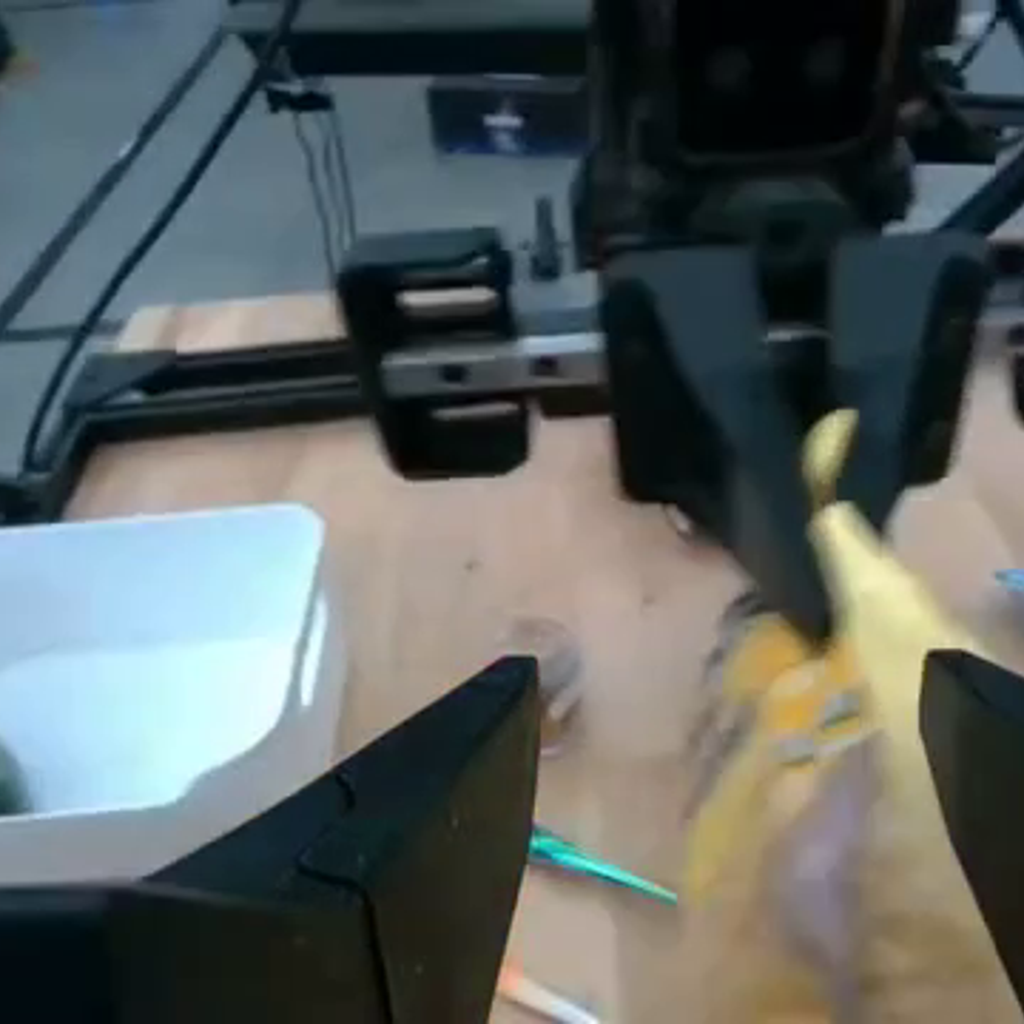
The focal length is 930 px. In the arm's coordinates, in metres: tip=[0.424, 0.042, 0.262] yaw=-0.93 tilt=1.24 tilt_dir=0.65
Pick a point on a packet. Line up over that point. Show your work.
Packet: at (789, 769)
Going straight down, the gripper lands at: (722, 881)
Offset right in the image ≈ 0.010 m
Offset up in the image ≈ 0.009 m
Image right, in the arm's axes = (cos(yaw), sin(yaw)) = (cos(-0.93), sin(-0.93)) = (0.598, -0.802)
Image up, in the arm's axes = (-sin(yaw), cos(yaw)) = (0.802, 0.598)
Move = offset right * image right + offset up * image up = 0.010 * (0.598, -0.802) + 0.009 * (0.802, 0.598) = (0.013, -0.003) m
Target = tip + move = (0.424, 0.042) + (0.013, -0.003) = (0.437, 0.039) m
Length of the move = sqrt(0.013^2 + (-0.003)^2) = 0.013 m
Lined up to begin with (within 0.02 m)? 0.013 < 0.02, so yes
